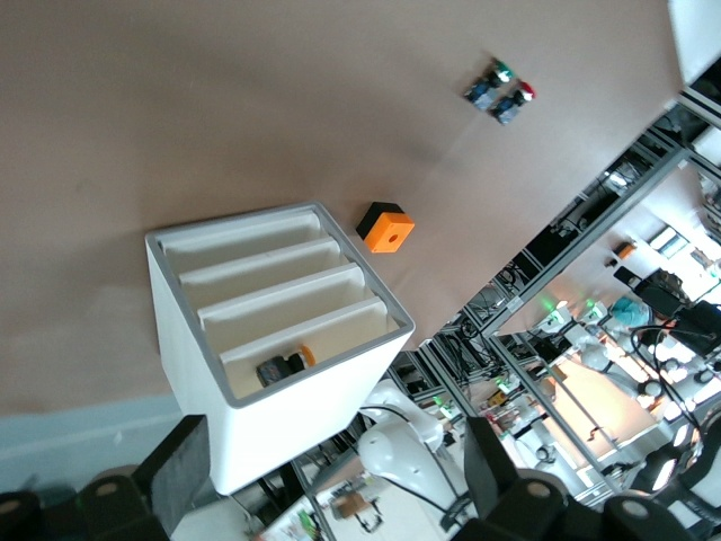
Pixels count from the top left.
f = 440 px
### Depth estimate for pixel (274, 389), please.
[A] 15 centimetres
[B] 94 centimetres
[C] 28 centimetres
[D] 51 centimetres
D

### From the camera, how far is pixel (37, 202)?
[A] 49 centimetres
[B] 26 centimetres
A

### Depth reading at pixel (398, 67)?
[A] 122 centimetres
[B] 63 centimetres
B

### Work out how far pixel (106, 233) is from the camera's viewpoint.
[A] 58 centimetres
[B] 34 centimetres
A

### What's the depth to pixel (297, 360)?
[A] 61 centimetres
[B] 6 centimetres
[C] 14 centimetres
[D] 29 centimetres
A

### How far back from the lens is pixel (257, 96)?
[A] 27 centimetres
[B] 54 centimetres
B

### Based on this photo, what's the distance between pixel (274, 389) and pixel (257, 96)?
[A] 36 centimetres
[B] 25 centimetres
A

